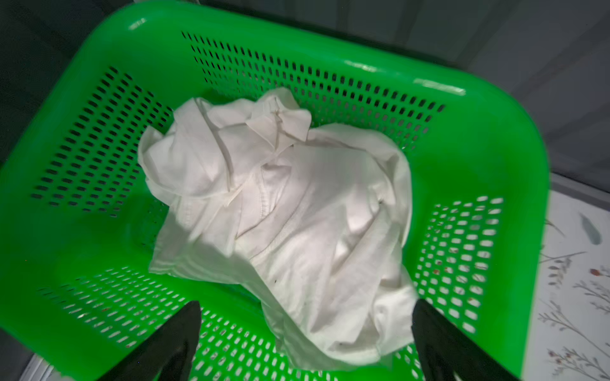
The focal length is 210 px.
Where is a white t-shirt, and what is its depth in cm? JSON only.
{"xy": [297, 214], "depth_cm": 18.8}
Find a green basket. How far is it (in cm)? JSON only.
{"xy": [495, 132], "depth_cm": 14.7}
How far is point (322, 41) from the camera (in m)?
0.166
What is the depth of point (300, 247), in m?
0.180
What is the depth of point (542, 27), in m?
0.143
